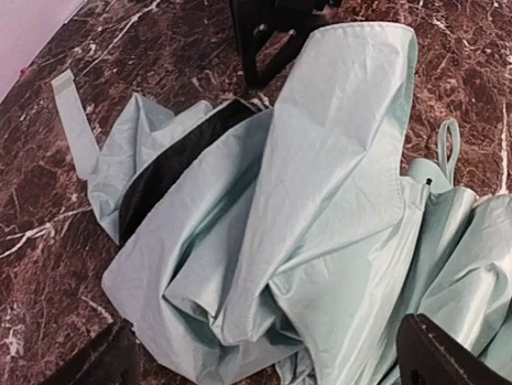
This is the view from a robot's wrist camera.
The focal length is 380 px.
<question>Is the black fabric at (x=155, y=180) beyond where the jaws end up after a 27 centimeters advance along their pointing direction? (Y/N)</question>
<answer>N</answer>
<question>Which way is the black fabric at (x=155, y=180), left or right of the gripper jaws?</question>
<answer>left</answer>
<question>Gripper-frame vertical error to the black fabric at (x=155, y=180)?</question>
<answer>3.3 centimeters down</answer>
